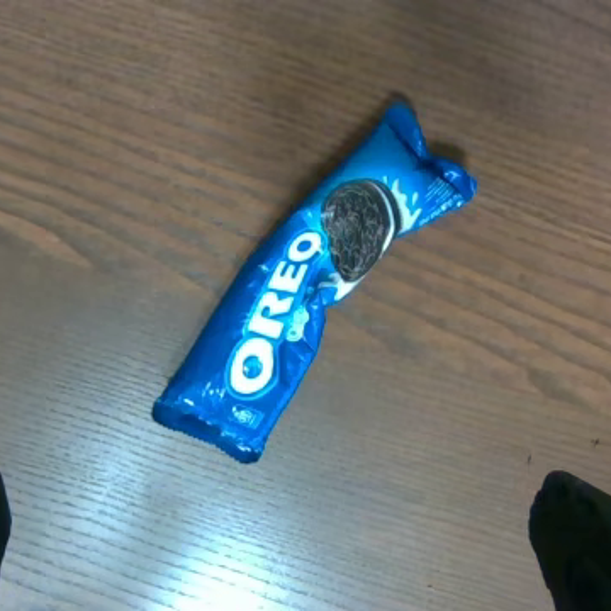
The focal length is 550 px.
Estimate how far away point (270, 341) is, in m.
0.27
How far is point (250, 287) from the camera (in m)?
0.27
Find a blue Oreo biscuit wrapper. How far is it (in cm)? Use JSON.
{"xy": [392, 187], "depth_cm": 26.1}
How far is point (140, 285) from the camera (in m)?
0.29
